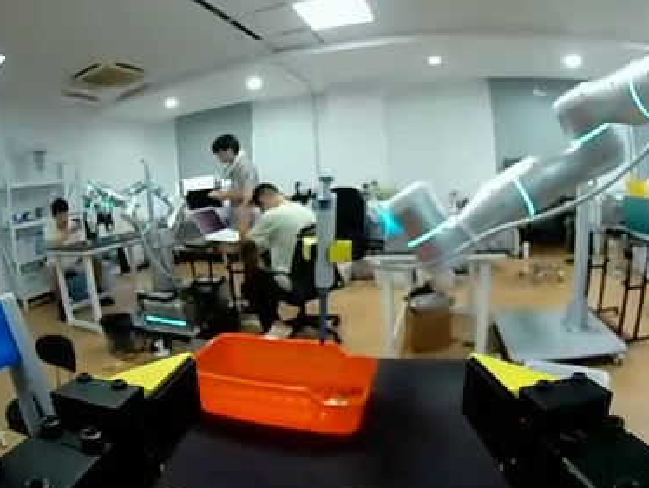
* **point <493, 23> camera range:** 2.91 m.
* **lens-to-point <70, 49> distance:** 2.48 m.
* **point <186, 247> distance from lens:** 2.42 m.
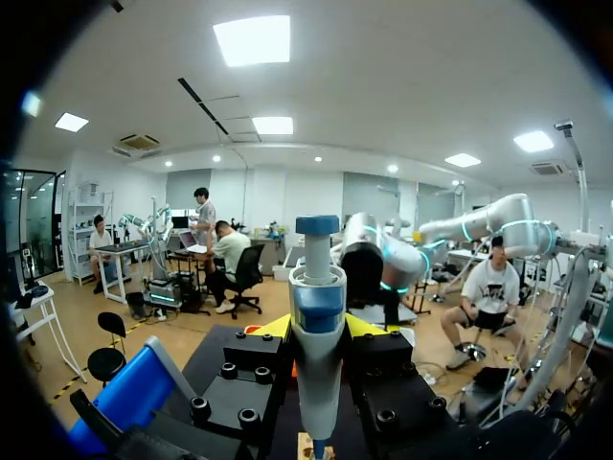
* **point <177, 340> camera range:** 1.48 m.
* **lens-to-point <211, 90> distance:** 1.60 m.
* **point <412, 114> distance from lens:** 2.07 m.
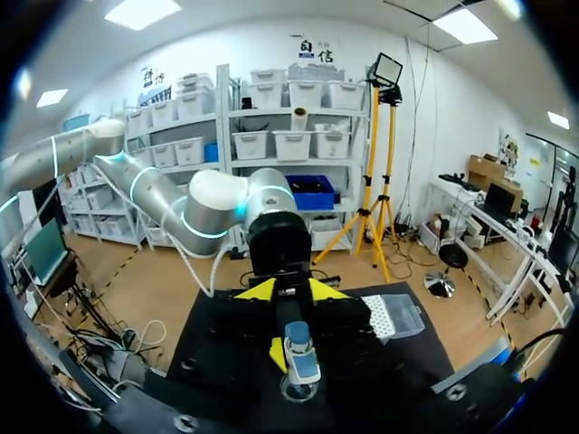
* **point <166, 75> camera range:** 1.48 m.
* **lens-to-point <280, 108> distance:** 1.31 m.
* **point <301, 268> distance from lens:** 0.21 m.
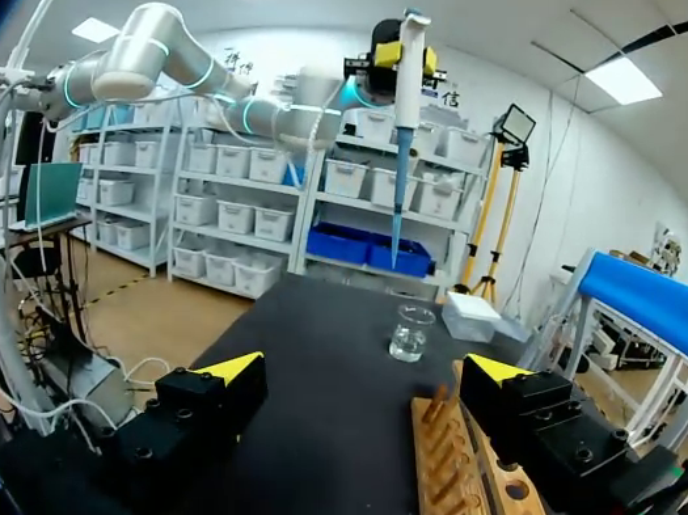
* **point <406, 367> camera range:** 0.42 m.
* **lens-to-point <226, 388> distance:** 0.07 m.
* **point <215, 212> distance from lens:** 2.21 m.
